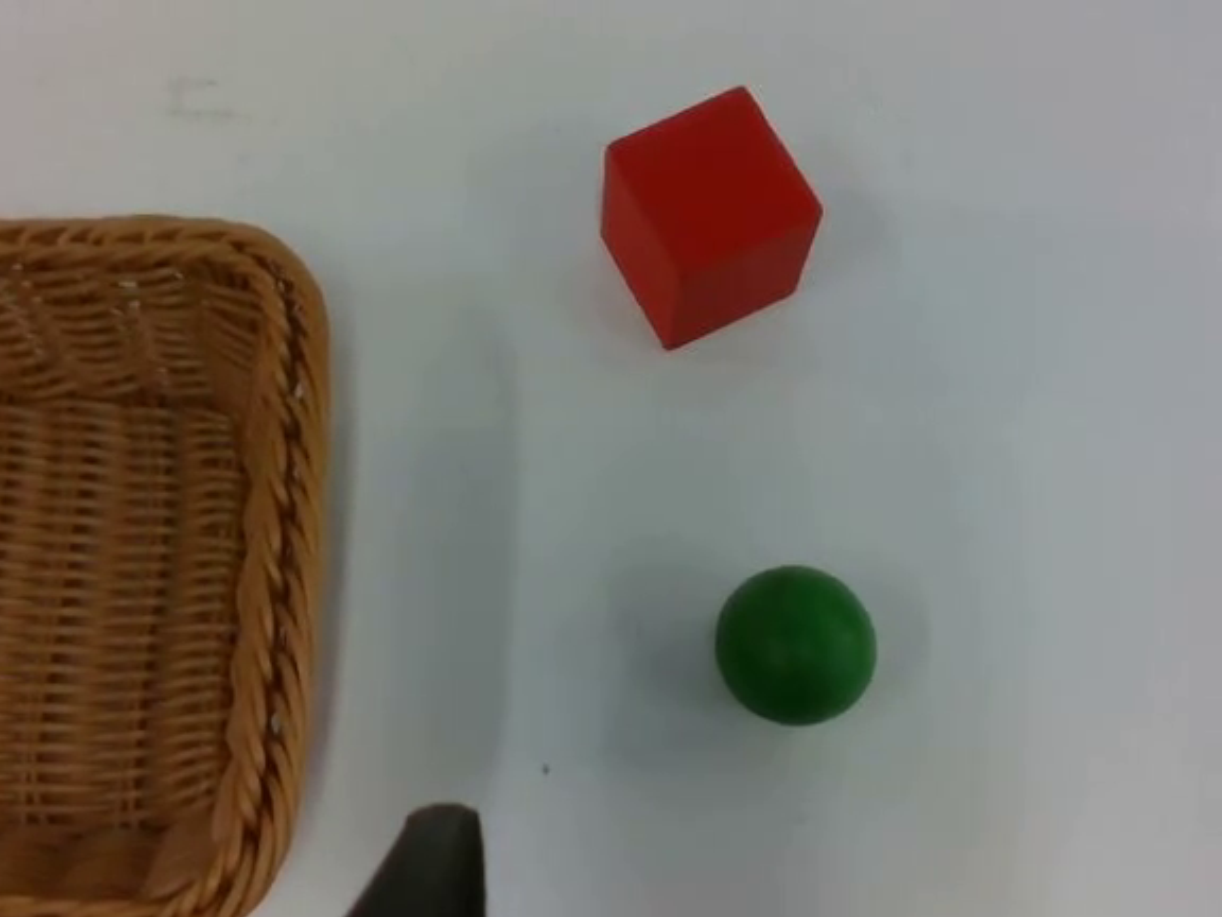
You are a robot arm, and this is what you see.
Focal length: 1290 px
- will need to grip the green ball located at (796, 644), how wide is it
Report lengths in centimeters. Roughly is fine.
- About 4 cm.
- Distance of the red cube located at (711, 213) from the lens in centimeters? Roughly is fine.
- About 38 cm.
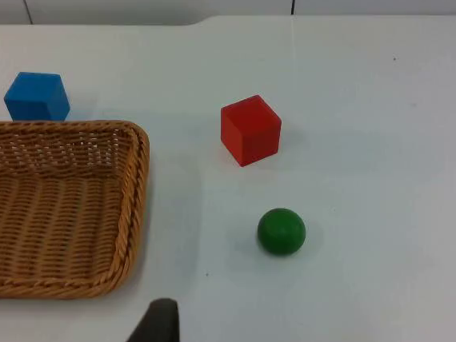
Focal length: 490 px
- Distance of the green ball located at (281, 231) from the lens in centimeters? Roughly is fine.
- About 43 cm.
